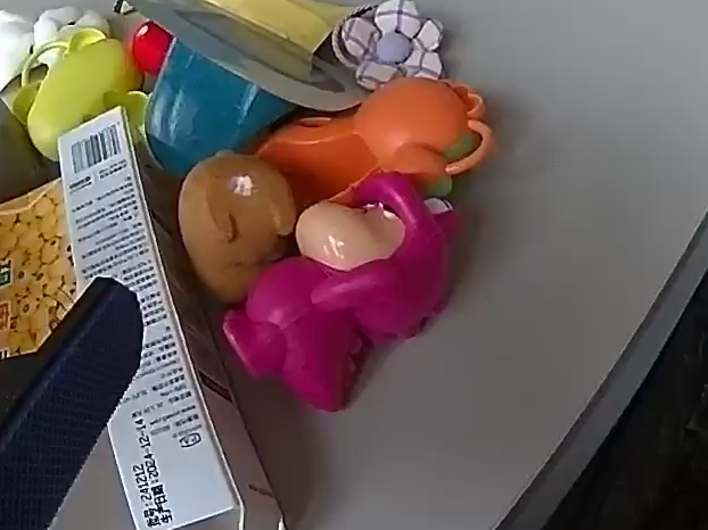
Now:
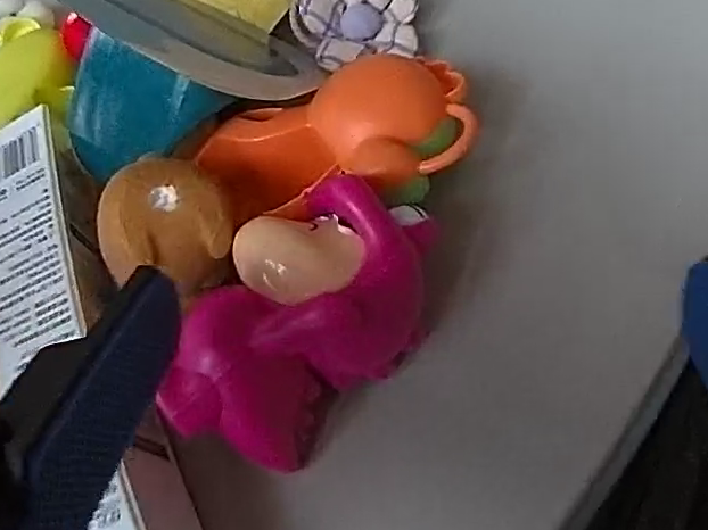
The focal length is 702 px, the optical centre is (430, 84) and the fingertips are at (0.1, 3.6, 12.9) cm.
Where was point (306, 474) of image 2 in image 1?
[346, 413]
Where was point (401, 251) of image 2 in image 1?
[432, 234]
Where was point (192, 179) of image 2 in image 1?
[265, 171]
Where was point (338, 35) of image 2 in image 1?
[374, 59]
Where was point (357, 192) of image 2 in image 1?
[399, 185]
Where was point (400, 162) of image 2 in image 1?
[430, 164]
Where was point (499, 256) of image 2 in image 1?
[507, 246]
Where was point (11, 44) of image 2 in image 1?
[79, 51]
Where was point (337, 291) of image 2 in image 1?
[383, 261]
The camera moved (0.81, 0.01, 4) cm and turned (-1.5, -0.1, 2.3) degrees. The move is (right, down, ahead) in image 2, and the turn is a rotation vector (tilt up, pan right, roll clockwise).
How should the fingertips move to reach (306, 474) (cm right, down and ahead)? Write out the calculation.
In image 1: (346, 413)
Lens distortion: too large to triangulate
Depth ≈ 13.2 cm
Right of the camera ≈ -2.7 cm
Down from the camera ≈ 8.4 cm
Offset = (right, down, depth) - fingertips = (-2.7, 8.4, 13.2) - (0.1, 3.6, 12.9) = (-2.8, 4.8, 0.3) cm
Between the fingers? no
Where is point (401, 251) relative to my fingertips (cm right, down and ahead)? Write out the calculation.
In image 1: (432, 234)
Lens distortion: small
With the camera's turn undone = (432, 234) rotated by (1.5, 0.1, -2.3) degrees = (439, 215)
Parallax in x = 439 - 401 = 38 px
Pixels from centre = 439 - 430 = 9 px
Depth = (focal length · move right - pixels from centre · move ahead) / parallax = (702 · 0.81 - 9 · 4) / 38 = (568.62 - 36) / 38 = 532.62 / 38 = 14.0 cm
Right of the camera = (x - centre x) · depth / focal length = (401 - 430) · 14.0 / 702 = -0.6 cm
Down from the camera = (y - centre y) · depth / focal length = (251 - 84) · 14.0 / 702 = 3.3 cm
Offset = (right, down, depth) - fingertips = (-0.6, 3.3, 14.0) - (0.1, 3.6, 12.9) = (-0.7, -0.3, 1.1) cm
Between the fingers? maybe
